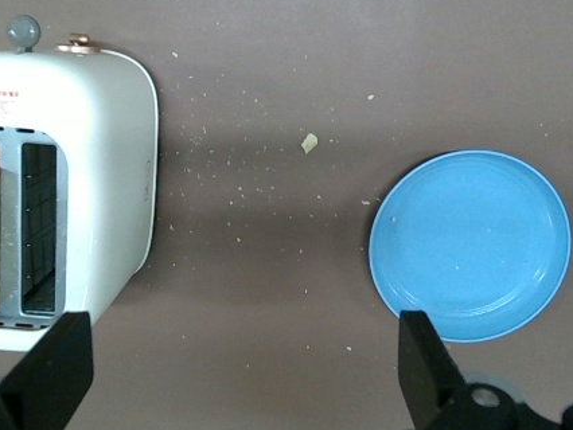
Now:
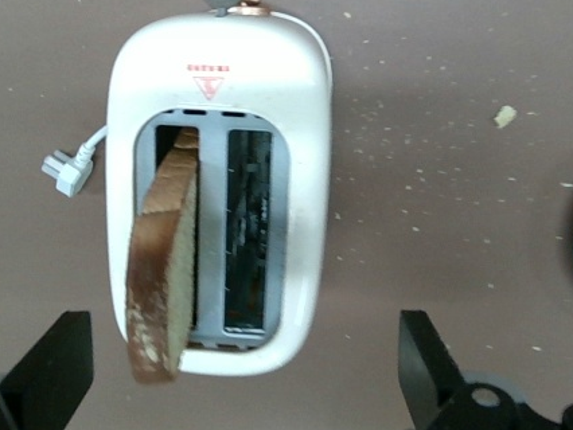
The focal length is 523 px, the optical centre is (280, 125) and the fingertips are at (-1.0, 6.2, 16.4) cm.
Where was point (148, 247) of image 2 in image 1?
out of view
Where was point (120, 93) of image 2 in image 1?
out of view
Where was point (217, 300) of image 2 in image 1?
[15, 285]
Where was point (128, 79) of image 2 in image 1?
out of view
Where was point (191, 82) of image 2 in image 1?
out of view
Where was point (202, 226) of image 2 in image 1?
[2, 222]
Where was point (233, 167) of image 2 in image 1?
[29, 173]
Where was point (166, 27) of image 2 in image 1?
out of view
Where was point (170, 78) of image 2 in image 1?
out of view
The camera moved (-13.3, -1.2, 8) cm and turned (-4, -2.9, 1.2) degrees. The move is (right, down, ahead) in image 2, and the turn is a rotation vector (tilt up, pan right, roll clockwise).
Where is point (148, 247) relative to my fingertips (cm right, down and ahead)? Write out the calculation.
In image 1: out of view, so can't triangulate
Estimated depth ≈ 23.6 cm
Right of the camera = (x − centre x) × depth / focal length = (148 − 280) × 23.6 / 523 = -6.0 cm
Down from the camera = (y − centre y) × depth / focal length = (247 − 125) × 23.6 / 523 = 5.5 cm
Offset = (right, down, depth) − fingertips = (-6.0, 5.5, 23.6) − (-1.0, 6.2, 16.4) = (-5.0, -0.7, 7.2) cm
Between the fingers? no
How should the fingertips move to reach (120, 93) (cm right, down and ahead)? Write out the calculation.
In image 1: out of view, so can't triangulate
Estimated depth ≈ 28.8 cm
Right of the camera = (x − centre x) × depth / focal length = (120 − 280) × 28.8 / 523 = -8.8 cm
Down from the camera = (y − centre y) × depth / focal length = (93 − 125) × 28.8 / 523 = -1.8 cm
Offset = (right, down, depth) − fingertips = (-8.8, -1.8, 28.8) − (-1.0, 6.2, 16.4) = (-7.8, -8.0, 12.4) cm
Between the fingers? no
